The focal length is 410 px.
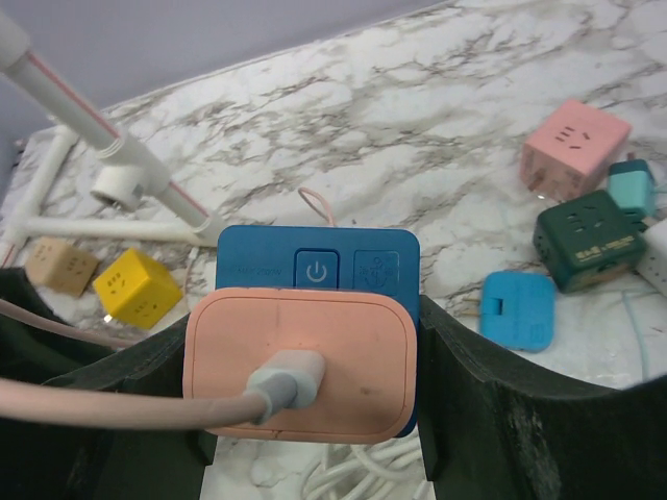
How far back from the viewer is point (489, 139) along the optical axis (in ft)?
1.417

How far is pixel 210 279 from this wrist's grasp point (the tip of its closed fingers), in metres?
0.354

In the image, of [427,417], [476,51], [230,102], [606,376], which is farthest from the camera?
[230,102]

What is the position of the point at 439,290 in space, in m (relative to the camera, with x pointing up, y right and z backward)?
(-0.036, 0.096, -0.383)

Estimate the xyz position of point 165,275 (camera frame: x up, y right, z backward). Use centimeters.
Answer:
(-2.7, -19.8, -47.2)

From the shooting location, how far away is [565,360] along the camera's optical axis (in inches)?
12.82

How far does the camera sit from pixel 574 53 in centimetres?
44.2

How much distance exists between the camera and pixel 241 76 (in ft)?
2.015

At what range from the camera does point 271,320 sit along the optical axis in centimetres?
9.5

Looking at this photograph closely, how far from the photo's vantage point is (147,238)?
514 millimetres

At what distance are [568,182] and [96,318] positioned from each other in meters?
0.543

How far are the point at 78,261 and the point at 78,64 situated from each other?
1.102 ft

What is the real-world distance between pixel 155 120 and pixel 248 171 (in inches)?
9.02

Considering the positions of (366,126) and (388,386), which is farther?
(366,126)

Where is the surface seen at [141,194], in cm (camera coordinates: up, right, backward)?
(5.0, -16.8, -35.1)

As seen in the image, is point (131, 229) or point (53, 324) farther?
point (131, 229)

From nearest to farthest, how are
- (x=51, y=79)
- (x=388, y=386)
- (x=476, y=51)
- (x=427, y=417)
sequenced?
(x=388, y=386) → (x=427, y=417) → (x=51, y=79) → (x=476, y=51)

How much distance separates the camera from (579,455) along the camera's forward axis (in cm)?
4.9

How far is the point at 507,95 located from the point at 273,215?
295mm

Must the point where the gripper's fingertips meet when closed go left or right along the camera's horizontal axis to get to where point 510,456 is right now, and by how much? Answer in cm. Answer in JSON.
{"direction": "right", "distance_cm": 3.3}

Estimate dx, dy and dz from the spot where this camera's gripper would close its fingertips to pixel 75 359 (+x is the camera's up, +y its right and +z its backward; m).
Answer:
(-0.061, -0.189, -0.154)

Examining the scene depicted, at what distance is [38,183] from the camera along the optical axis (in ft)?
2.053

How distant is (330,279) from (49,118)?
0.799m

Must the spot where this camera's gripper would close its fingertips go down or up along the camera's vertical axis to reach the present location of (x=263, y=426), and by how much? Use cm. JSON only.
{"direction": "down", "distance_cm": 2.0}

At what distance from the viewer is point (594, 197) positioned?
0.315 meters

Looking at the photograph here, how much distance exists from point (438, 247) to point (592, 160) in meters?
0.147

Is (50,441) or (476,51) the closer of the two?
(50,441)
